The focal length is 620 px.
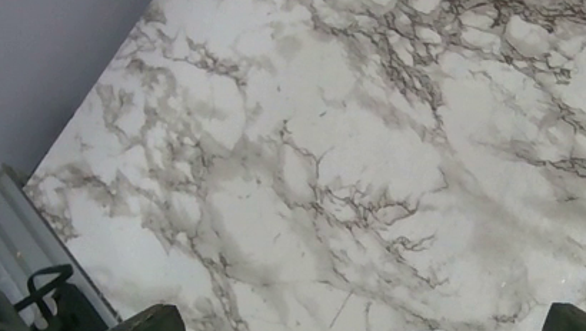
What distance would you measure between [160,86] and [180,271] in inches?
7.59

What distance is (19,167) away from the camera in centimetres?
73.4

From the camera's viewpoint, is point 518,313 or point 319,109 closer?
point 518,313

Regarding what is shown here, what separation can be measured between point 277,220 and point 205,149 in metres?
0.11

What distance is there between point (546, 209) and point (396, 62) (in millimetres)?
169

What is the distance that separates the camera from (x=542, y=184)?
376mm

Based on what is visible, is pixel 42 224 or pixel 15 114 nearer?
pixel 42 224

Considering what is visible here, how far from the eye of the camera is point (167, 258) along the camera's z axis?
541 millimetres

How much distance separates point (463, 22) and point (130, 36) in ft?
1.20

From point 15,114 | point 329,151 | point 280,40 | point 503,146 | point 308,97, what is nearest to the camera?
point 503,146

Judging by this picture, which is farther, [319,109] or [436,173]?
[319,109]

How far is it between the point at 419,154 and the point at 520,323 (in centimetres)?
14.1

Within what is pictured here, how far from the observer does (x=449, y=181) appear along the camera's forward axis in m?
0.41

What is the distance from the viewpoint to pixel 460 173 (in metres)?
0.41

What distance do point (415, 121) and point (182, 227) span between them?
0.729ft

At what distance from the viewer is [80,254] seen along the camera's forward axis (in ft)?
1.99

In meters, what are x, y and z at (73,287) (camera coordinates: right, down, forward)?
(-0.198, 0.113, 0.592)

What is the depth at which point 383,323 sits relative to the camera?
1.329 feet

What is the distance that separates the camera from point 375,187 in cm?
44.8

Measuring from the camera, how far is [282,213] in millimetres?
488

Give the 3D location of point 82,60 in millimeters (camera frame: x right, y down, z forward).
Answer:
(-220, -109, 716)

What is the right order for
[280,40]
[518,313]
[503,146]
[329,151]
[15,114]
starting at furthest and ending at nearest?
[15,114]
[280,40]
[329,151]
[503,146]
[518,313]

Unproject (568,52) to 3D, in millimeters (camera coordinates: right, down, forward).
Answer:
(182, -76, 399)
